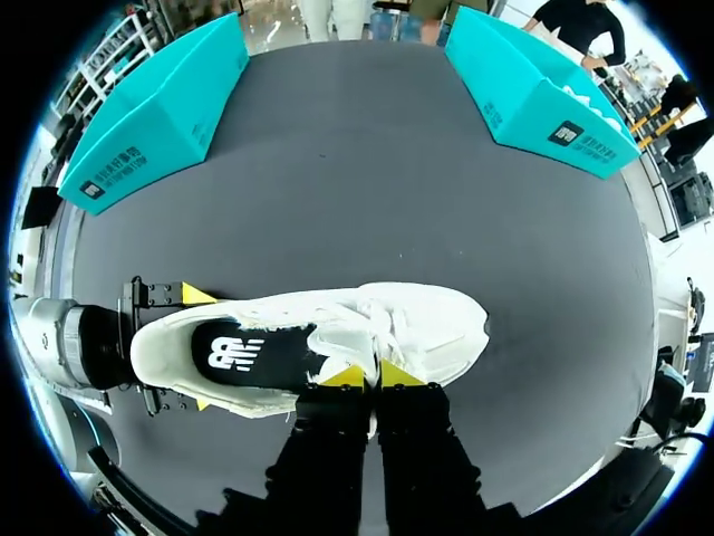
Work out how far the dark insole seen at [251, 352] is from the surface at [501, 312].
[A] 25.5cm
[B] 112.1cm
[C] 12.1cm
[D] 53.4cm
A
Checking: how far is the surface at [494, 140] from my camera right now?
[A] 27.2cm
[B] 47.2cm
A
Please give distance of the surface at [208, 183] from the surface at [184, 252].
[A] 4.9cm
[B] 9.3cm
B
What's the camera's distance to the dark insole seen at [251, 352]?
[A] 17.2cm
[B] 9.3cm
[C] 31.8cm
A
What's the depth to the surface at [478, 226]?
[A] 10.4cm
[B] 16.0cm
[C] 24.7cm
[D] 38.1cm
C
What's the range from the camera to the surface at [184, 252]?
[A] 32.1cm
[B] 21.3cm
B
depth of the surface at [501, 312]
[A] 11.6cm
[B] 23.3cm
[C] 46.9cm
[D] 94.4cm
B
